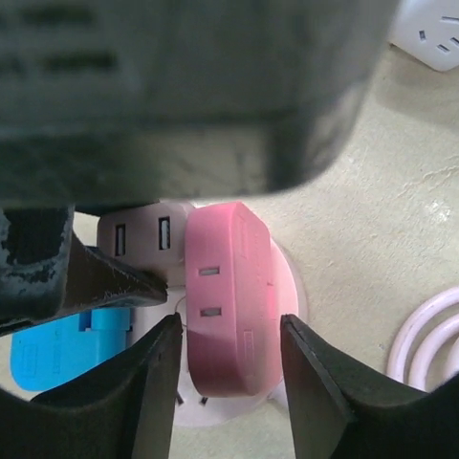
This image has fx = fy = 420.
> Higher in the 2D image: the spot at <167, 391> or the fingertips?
In the 2D image, the fingertips appear higher than the spot at <167, 391>.
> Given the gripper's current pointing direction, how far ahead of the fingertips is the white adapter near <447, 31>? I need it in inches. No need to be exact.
About 4 inches, forward only.
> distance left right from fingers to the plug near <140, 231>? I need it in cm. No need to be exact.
3 centimeters to the left to line up with the plug near <140, 231>.
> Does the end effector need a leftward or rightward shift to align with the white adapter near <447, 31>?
Right, judging by the image.
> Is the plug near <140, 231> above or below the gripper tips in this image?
In the image, the plug near <140, 231> is above the gripper tips.
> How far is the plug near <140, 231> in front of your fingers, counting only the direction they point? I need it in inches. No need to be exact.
Roughly 1 inch.
